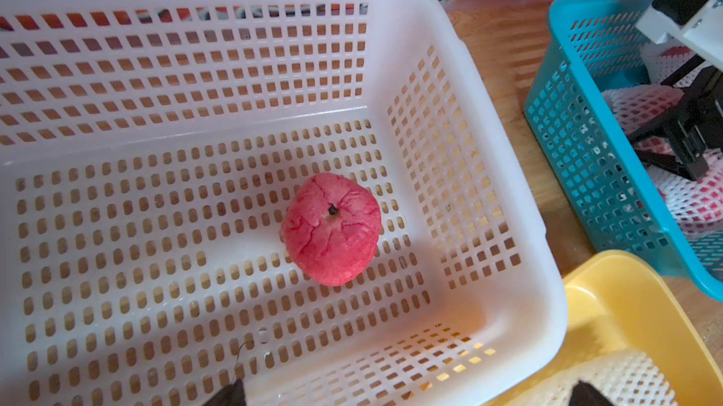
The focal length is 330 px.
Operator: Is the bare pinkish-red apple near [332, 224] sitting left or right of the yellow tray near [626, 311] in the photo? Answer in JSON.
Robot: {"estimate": "left"}
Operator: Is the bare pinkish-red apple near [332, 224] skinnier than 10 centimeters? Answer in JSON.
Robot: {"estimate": true}
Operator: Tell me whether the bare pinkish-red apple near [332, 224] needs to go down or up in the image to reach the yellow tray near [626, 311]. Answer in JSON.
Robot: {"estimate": "down"}
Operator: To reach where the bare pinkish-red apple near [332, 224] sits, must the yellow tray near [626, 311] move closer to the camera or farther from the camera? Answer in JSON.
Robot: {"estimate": "closer"}
